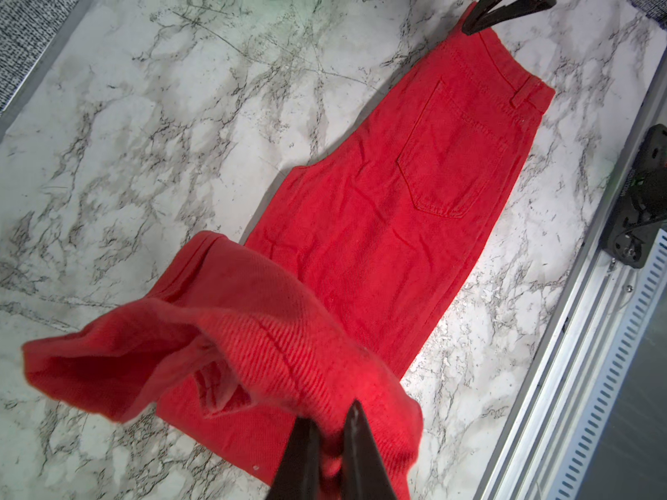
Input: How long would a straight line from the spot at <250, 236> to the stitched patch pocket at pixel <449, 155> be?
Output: 27.2 centimeters
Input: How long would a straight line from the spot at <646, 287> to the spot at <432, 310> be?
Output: 34.4 centimeters
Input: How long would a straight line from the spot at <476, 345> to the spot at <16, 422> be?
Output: 55.1 centimeters
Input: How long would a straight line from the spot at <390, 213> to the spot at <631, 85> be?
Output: 43.0 centimeters
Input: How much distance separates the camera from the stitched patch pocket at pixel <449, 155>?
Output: About 37.2 centimeters from the camera.
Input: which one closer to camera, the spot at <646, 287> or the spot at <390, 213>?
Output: Closer: the spot at <390, 213>
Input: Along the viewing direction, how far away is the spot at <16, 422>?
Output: The camera is 29.3 centimeters from the spot at <16, 422>.
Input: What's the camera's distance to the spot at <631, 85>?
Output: Roughly 44.0 centimeters.
